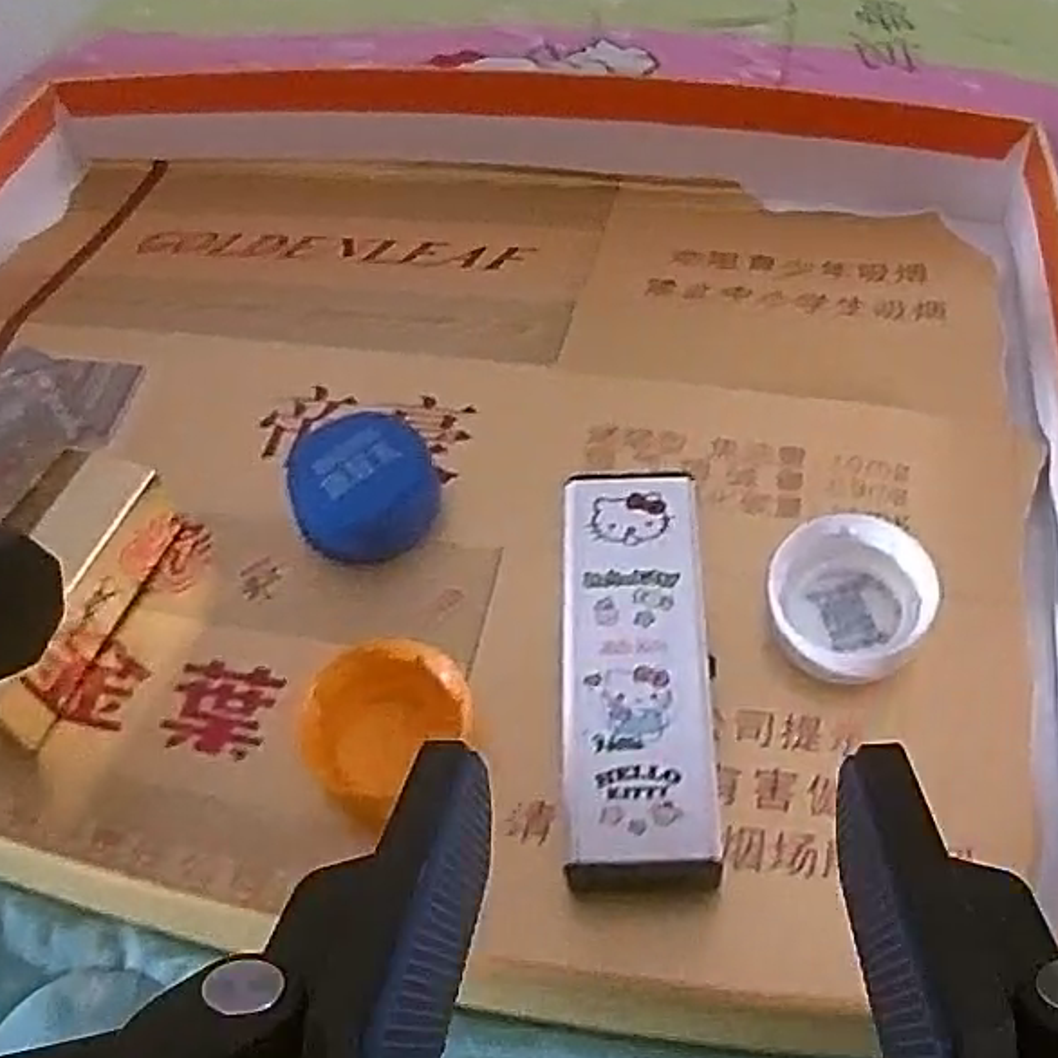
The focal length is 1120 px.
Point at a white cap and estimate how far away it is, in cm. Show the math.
Pixel: (856, 596)
Edges: (768, 597), (937, 597)
Size in the image = 937 - 768 = 169 px
Real size ≈ 3.1 cm
Distance = focal length · real size / size in the image = 1120 · 3.1 / 169 = 20.5 cm
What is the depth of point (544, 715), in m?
0.191
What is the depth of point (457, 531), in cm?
21.6
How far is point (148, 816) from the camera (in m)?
0.176
